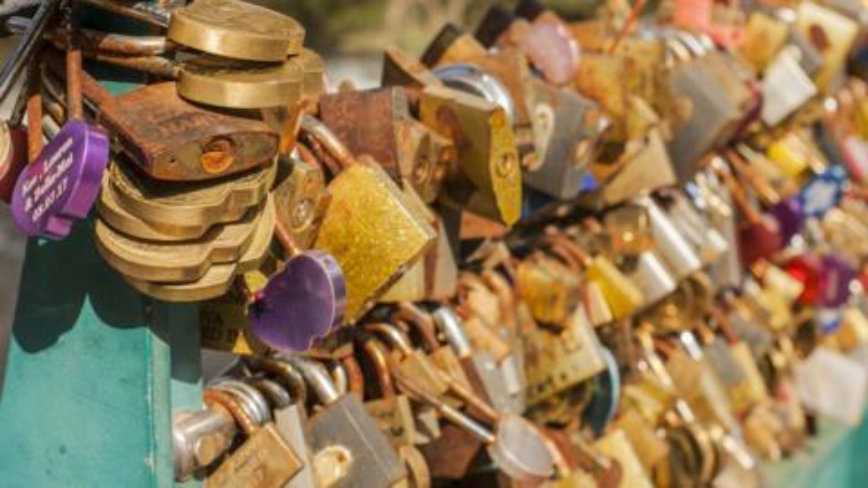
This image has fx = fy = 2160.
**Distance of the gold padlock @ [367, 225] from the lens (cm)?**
Roughly 75.4 cm from the viewpoint.

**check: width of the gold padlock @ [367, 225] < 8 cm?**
Yes

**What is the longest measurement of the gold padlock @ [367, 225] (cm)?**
About 6.5 cm, I think.

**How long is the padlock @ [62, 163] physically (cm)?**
That's around 6.8 cm.

